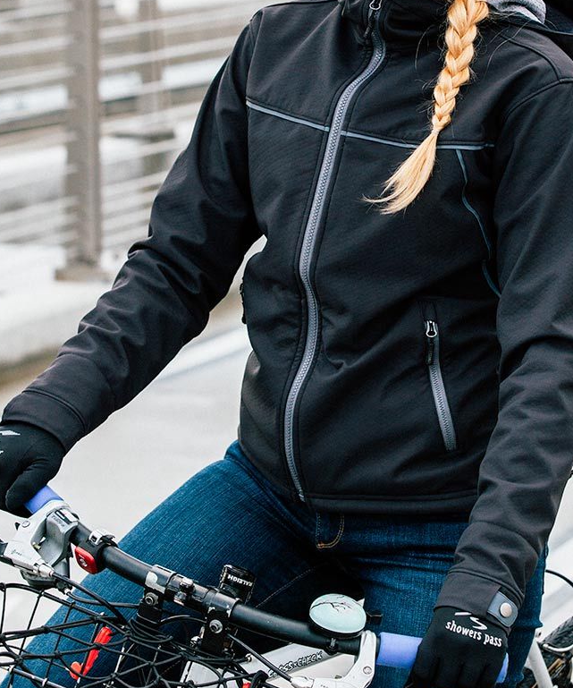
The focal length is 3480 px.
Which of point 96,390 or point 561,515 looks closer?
point 96,390

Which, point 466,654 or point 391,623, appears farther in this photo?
point 391,623

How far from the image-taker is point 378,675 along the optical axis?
15.3 feet

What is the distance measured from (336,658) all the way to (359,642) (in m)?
4.62

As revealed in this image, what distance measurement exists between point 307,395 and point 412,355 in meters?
0.16

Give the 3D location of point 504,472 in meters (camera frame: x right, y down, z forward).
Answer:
(0.27, 0.16, 4.36)

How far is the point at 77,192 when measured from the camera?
45.0ft

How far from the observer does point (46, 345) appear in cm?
1289

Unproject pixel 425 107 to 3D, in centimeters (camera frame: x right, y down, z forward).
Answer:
(19, -33, 479)

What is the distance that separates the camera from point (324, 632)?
3927 millimetres

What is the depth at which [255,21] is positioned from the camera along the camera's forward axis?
206 inches

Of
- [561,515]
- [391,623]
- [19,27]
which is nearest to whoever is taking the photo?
[391,623]

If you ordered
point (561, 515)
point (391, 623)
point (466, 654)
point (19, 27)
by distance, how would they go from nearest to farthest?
point (466, 654), point (391, 623), point (561, 515), point (19, 27)

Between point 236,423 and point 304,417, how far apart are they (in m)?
7.22

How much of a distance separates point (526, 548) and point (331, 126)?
32.2 inches

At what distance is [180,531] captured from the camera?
4995 mm

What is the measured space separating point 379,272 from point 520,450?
1.48 feet

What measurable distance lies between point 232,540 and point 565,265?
0.75m

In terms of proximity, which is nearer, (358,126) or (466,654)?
(466,654)

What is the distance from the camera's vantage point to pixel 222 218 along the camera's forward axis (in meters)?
5.21

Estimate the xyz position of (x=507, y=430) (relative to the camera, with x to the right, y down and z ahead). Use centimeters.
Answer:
(28, 11, 440)

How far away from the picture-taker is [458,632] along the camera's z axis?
13.3ft

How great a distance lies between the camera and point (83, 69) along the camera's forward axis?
44.4ft
